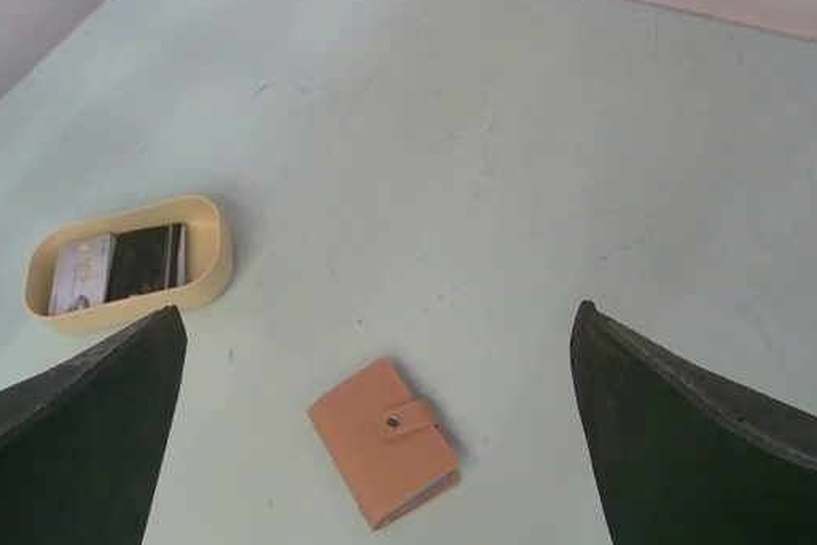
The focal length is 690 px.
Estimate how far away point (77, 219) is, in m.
0.714
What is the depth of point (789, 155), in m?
0.592
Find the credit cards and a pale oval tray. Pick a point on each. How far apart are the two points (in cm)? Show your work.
Credit cards: at (150, 255), depth ~ 64.7 cm
Pale oval tray: at (209, 225), depth ~ 65.8 cm
Gap in the image plane ~ 6.0 cm
Depth gap = 65.8 - 64.7 = 1.1 cm
Total distance = sqrt(gap in the image plane**2 + depth gap**2) = sqrt(6.0**2 + 1.1**2) = 6.1 cm
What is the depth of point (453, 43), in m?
0.744
